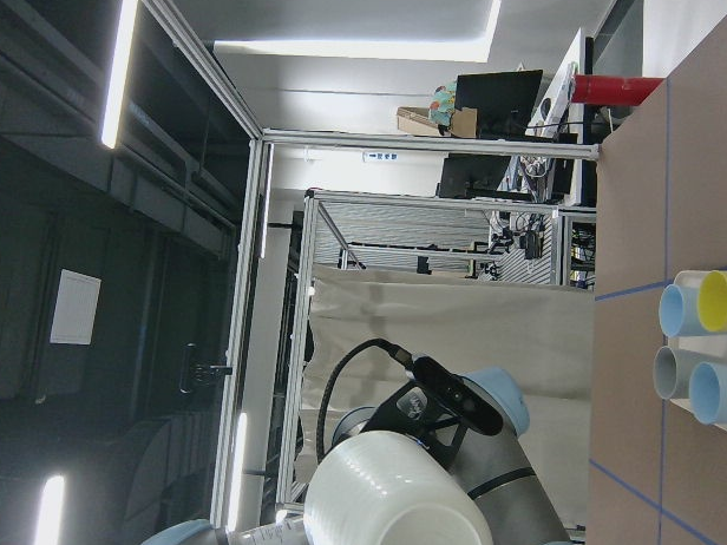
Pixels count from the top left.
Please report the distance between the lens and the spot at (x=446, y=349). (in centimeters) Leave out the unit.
194.9
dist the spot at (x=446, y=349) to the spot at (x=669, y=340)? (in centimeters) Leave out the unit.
103.9
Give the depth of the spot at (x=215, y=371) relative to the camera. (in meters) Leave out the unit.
1.406
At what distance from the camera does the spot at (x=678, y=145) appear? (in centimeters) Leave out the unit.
98.4
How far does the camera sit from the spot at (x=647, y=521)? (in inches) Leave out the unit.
39.0
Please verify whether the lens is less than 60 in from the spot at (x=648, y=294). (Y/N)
Y
